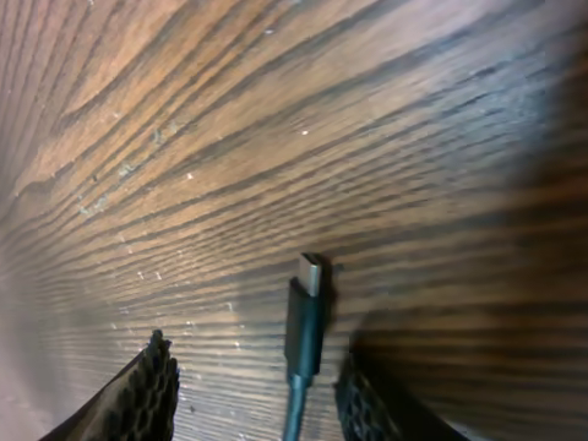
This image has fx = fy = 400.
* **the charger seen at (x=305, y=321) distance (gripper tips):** 0.014m
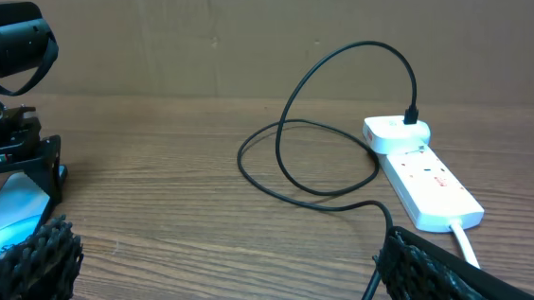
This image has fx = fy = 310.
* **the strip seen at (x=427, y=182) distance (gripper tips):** 0.313m
